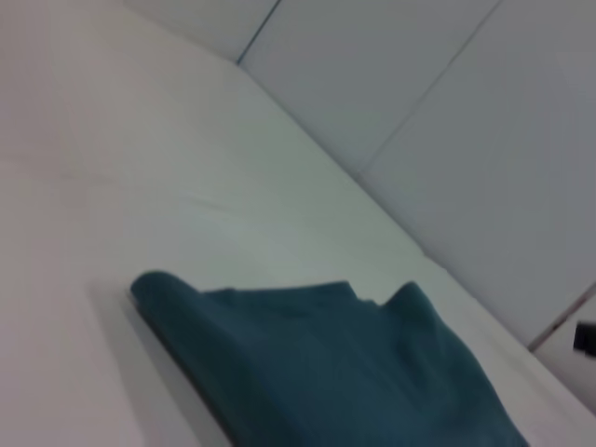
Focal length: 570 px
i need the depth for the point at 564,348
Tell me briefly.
The point at 564,348 sits about 74.8 cm away.
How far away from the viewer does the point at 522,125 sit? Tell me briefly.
81.3 cm from the camera.
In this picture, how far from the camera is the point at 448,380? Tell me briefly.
The camera is 43.6 cm from the point at 448,380.
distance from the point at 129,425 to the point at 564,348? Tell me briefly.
66.6 cm or so.
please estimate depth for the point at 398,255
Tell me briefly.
I'd estimate 74.2 cm.
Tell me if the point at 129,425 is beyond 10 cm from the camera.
yes
